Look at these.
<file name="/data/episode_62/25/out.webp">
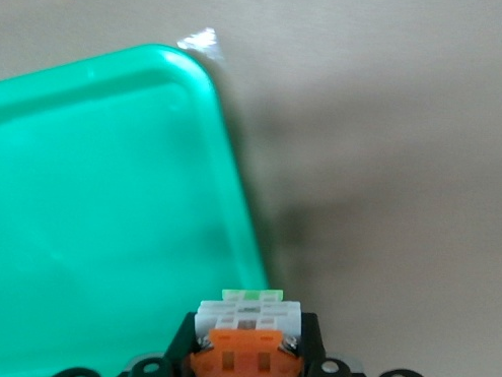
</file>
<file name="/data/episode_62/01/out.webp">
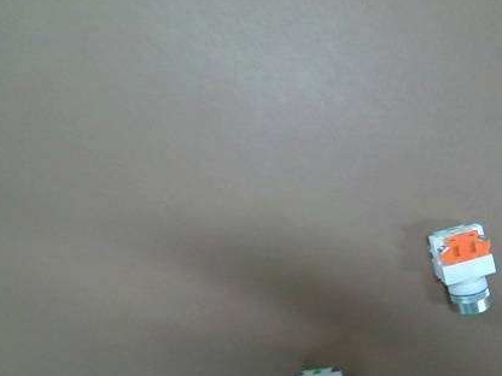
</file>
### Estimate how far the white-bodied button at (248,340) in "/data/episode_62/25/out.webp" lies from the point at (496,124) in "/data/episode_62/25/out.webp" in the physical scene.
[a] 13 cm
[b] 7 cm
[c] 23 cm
[c]

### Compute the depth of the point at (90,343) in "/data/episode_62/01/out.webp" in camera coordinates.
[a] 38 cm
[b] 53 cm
[a]

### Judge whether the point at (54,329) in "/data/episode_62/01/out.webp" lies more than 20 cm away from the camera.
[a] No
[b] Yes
[b]

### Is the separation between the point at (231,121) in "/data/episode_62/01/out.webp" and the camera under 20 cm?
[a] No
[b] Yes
[a]

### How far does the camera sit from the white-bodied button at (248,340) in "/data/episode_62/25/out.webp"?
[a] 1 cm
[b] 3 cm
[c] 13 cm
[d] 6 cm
[c]

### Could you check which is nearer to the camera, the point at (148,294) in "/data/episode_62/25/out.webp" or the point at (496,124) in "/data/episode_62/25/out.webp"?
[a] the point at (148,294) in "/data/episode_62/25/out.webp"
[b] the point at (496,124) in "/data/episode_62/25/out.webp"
[b]

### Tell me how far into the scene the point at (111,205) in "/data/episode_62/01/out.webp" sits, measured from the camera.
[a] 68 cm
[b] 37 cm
[b]

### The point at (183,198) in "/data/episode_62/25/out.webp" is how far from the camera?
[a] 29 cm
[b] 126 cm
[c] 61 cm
[a]

